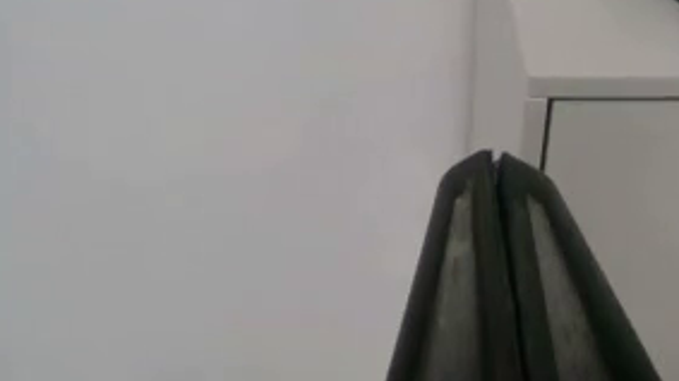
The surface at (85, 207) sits 705 mm from the camera.
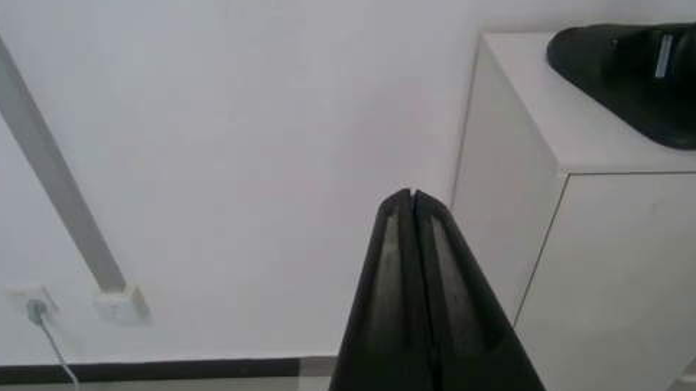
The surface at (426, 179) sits 669 mm from the camera.
